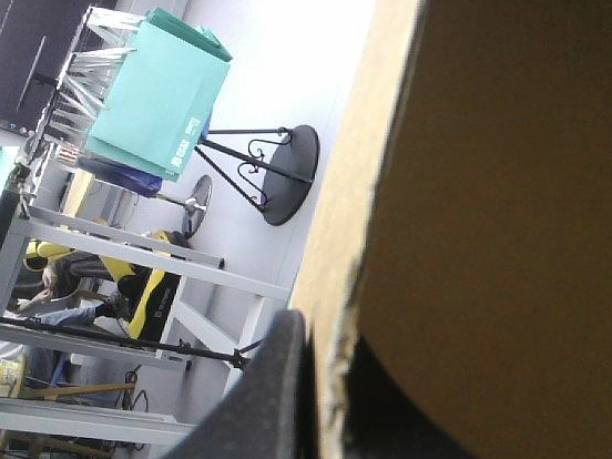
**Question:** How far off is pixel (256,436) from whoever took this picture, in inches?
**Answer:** Roughly 2.9 in

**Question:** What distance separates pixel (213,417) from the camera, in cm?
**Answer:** Roughly 7.8 cm

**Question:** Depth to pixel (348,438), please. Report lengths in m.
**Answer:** Roughly 0.072 m

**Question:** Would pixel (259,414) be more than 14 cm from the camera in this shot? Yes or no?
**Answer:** No

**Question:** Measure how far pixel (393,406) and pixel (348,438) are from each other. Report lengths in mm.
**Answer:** Roughly 11 mm

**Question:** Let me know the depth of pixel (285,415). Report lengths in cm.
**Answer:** Roughly 7.8 cm

